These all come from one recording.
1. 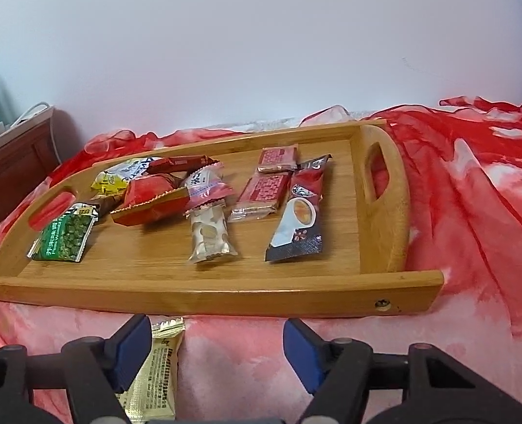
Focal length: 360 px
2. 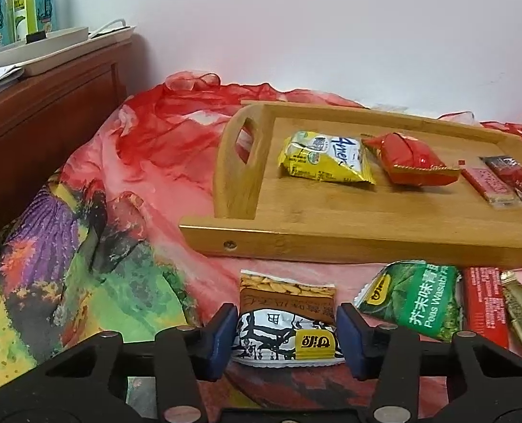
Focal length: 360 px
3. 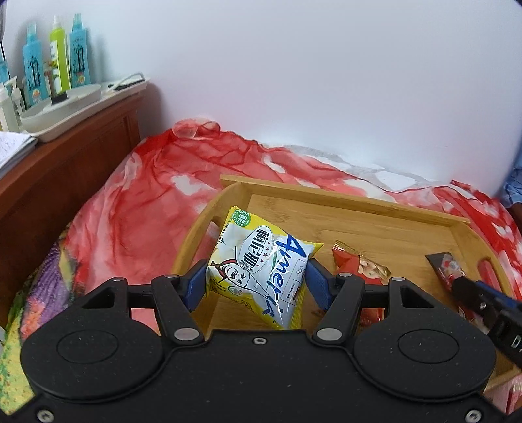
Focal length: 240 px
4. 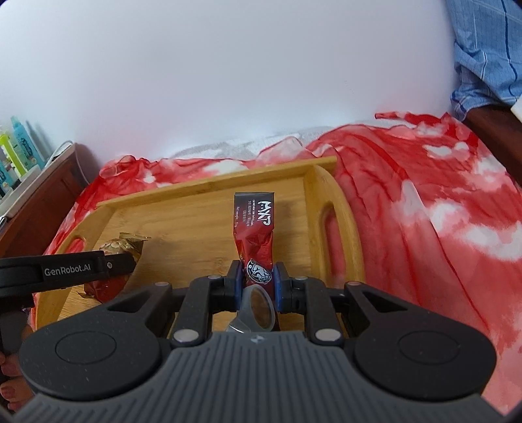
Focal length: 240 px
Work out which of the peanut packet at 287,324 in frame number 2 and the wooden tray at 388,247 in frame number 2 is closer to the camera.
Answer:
peanut packet
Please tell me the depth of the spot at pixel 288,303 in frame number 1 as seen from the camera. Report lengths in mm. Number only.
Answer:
186
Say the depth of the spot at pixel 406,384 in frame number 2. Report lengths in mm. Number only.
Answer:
66
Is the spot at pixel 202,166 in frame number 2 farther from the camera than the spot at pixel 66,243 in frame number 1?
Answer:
yes
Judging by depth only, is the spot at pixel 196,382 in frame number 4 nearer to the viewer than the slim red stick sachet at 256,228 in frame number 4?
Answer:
yes
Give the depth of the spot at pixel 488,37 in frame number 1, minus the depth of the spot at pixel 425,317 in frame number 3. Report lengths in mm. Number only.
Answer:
421
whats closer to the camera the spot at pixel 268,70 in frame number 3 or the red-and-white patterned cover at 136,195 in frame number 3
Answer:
red-and-white patterned cover at 136,195 in frame number 3
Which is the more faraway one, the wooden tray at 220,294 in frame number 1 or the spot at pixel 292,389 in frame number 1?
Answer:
wooden tray at 220,294 in frame number 1
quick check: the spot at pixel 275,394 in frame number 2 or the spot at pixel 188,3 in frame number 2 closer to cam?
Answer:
spot at pixel 275,394 in frame number 2
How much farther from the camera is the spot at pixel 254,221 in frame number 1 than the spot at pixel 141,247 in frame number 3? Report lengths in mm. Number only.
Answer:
39
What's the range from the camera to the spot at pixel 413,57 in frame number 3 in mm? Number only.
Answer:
343
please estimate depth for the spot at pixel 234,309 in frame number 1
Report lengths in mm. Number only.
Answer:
198
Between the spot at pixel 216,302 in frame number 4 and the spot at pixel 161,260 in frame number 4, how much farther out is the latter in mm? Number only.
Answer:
148
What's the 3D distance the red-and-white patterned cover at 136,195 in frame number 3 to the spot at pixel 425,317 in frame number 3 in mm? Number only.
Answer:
352
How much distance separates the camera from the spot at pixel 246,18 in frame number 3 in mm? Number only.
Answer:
366
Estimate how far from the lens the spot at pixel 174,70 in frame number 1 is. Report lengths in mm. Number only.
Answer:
626
